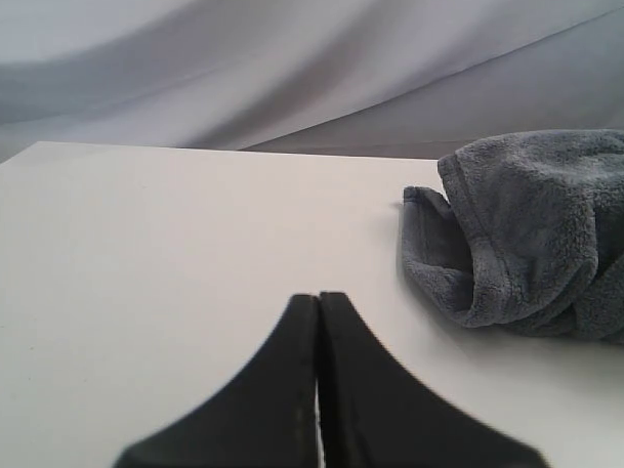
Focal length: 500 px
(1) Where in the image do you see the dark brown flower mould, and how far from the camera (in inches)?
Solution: I can't tell, because I don't see any dark brown flower mould.
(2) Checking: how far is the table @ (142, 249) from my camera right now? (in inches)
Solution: 18.6 inches
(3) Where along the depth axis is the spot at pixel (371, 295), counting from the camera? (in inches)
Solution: 16.0 inches
